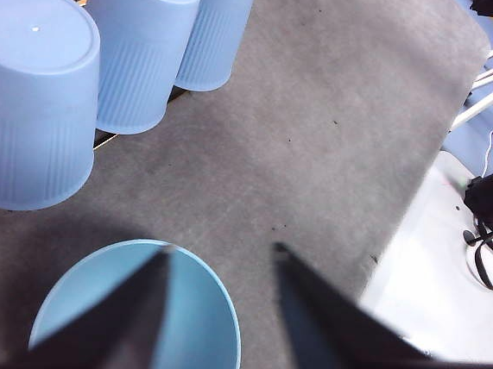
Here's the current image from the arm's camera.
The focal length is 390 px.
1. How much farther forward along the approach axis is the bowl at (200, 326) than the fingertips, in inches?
4.0 inches more.
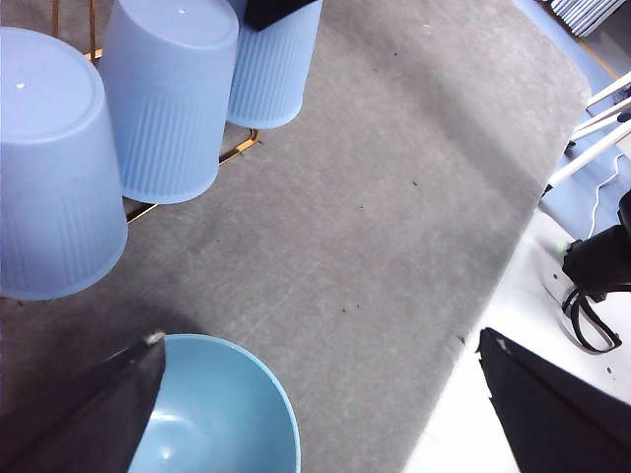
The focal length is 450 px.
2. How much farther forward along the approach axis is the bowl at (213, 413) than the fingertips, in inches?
4.1 inches more.
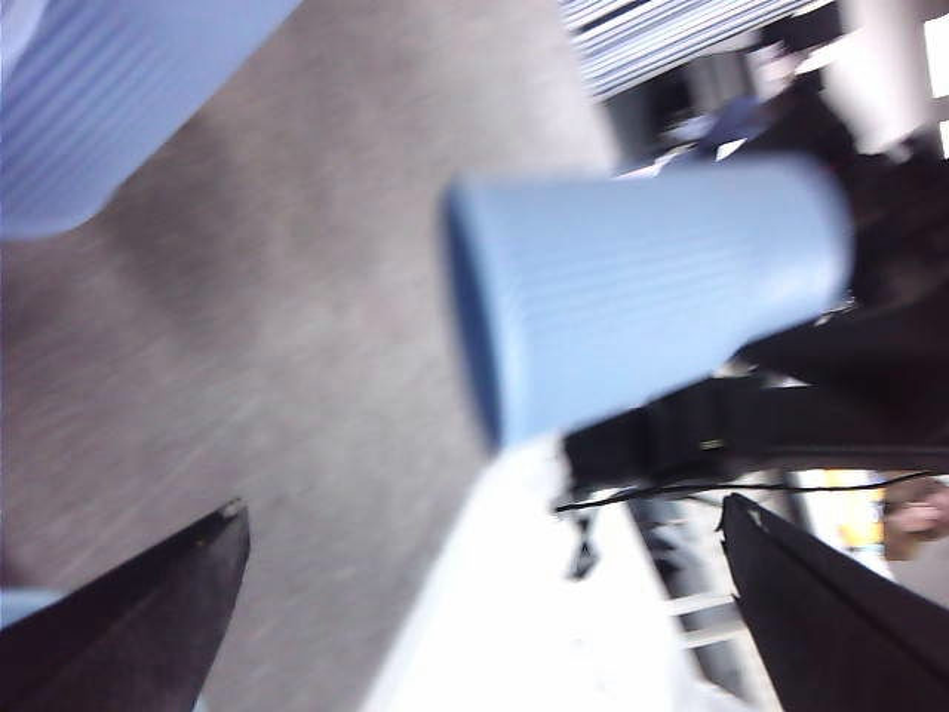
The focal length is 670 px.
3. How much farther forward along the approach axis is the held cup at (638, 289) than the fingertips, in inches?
1.2 inches more.
